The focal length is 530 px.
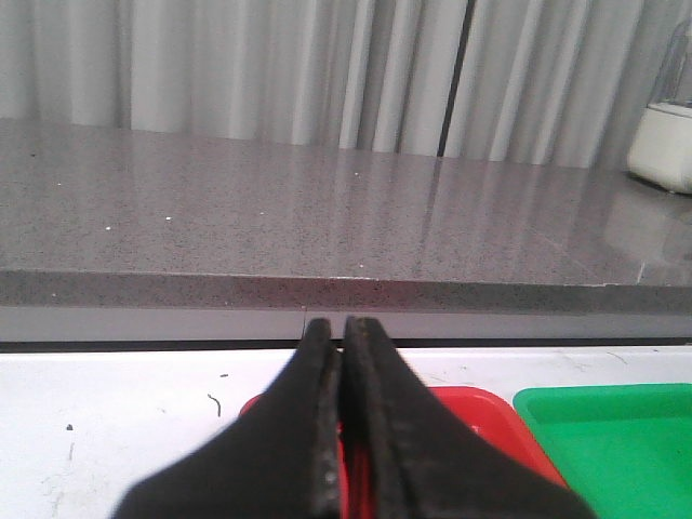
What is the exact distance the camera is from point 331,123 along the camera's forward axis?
1.226m

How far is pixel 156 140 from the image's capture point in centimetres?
107.6

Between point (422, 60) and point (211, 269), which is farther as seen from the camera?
point (422, 60)

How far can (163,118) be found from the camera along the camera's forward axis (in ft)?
3.697

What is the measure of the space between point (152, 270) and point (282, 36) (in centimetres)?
74.2

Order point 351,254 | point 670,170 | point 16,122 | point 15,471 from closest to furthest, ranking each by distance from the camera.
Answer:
point 15,471, point 351,254, point 16,122, point 670,170

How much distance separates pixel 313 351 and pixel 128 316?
1.720 feet

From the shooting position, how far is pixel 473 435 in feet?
0.245

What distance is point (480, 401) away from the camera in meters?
0.528

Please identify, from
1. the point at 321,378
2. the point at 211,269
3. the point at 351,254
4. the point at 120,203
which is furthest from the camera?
the point at 120,203

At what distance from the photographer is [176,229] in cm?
66.2

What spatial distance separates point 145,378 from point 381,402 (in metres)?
0.516

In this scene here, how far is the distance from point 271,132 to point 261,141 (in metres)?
0.035

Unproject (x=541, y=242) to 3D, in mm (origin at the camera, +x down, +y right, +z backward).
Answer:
(11, 288, -789)

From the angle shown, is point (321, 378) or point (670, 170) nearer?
point (321, 378)

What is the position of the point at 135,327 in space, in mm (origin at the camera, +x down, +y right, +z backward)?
(99, -230, -579)

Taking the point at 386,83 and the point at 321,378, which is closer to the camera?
the point at 321,378

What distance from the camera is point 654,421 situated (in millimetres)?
572

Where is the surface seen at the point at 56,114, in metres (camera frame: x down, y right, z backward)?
(-0.251, -0.599, -1.104)

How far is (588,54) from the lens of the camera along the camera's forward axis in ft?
4.211

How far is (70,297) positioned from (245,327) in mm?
181

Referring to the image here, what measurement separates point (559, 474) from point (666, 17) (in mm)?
1241

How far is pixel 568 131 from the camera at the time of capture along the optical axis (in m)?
1.351
